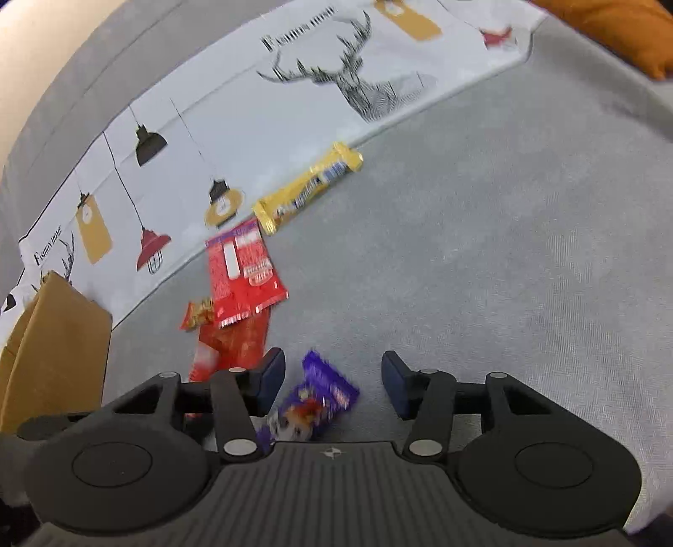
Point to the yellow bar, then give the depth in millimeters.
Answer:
(307, 189), 304 millimeters

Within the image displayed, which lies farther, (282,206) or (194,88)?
(194,88)

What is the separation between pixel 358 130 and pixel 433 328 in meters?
0.274

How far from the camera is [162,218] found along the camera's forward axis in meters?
0.401

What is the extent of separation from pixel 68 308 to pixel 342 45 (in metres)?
0.539

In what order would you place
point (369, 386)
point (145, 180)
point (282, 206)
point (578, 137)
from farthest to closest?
point (145, 180) → point (282, 206) → point (578, 137) → point (369, 386)

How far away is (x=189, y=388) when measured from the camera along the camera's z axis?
0.088 metres

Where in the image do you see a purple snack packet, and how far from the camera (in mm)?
[315,404], 158 mm

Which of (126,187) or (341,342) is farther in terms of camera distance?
(126,187)

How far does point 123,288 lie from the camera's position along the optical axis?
0.409 metres

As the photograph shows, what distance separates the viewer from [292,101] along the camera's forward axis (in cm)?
37.4

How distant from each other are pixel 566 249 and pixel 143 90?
0.588 m

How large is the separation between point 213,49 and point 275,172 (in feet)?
0.855

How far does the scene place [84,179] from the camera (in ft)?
1.324

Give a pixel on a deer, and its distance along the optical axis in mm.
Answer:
(361,95), 357 mm

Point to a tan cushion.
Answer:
[46,337]

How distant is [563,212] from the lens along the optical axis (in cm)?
16.8

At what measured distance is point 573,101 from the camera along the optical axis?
0.702 ft

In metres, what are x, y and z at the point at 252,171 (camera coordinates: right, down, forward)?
(-0.104, -0.141, 0.375)

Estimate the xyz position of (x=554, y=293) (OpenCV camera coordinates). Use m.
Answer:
(0.124, 0.006, 0.146)

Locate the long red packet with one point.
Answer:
(244, 274)

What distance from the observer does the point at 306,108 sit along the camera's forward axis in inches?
14.57
